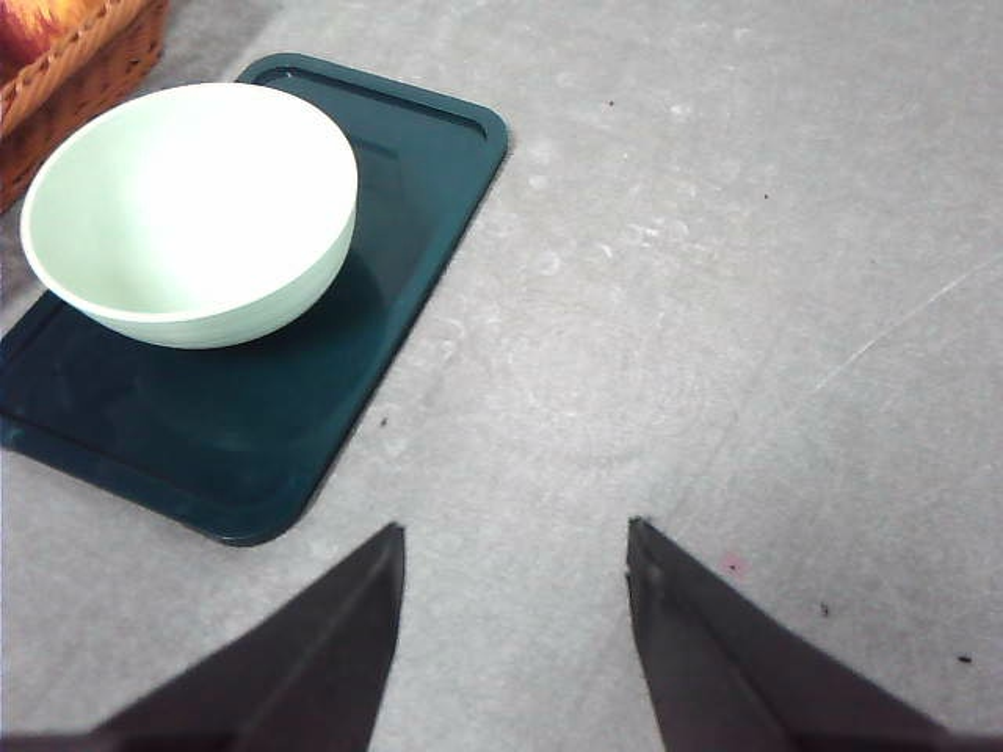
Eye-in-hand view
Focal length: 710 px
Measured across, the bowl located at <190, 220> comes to 0.13 m.
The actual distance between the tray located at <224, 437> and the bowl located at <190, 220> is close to 0.11 m.
